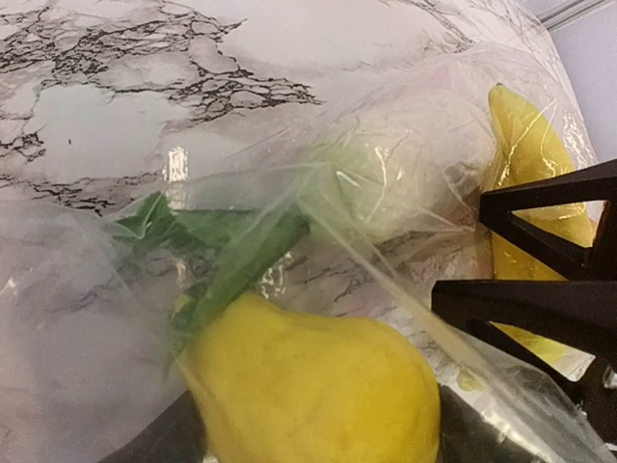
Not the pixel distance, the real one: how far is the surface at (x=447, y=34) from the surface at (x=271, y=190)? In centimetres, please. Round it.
22 centimetres
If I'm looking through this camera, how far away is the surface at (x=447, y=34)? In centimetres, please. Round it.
22 centimetres
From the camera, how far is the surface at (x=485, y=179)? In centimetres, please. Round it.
13 centimetres
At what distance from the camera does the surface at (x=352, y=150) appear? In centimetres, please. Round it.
10 centimetres
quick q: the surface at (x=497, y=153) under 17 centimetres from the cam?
yep
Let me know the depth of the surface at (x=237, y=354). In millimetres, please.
80 millimetres
